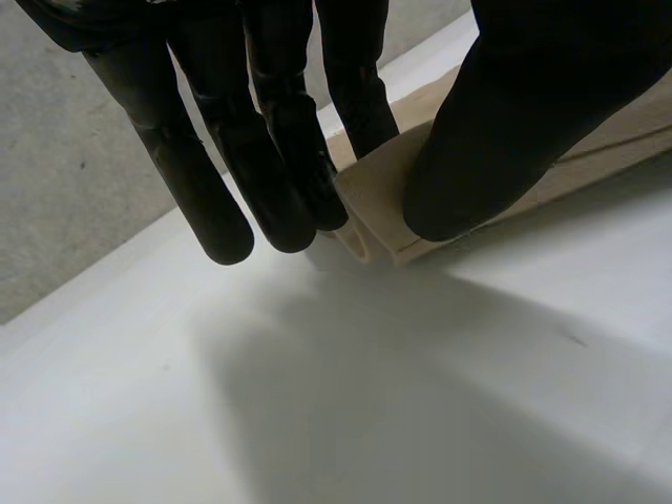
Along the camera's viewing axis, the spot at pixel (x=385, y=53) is 66.5 cm out.
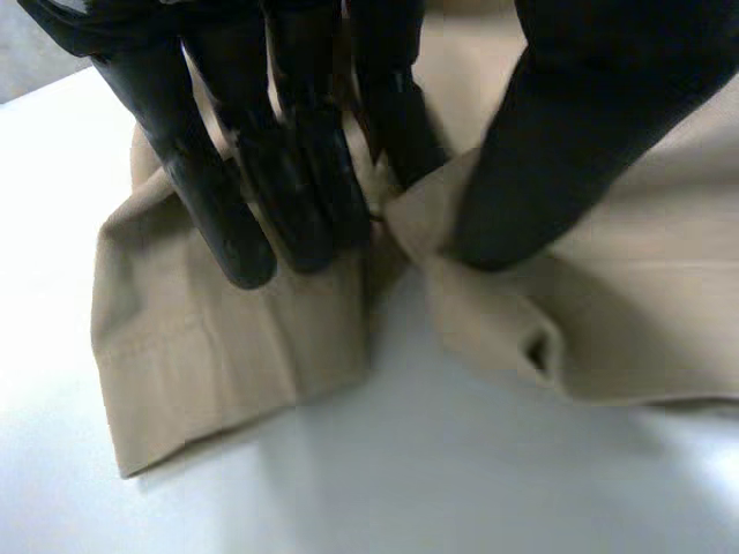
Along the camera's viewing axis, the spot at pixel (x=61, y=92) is 60.4 cm out.
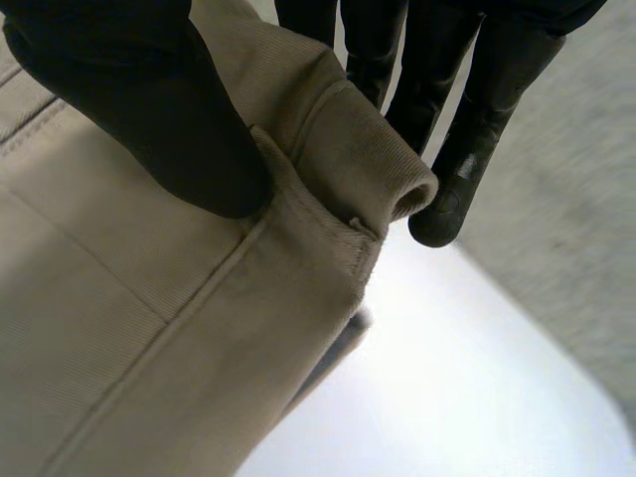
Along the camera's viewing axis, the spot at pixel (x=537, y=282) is 59.2 cm out.
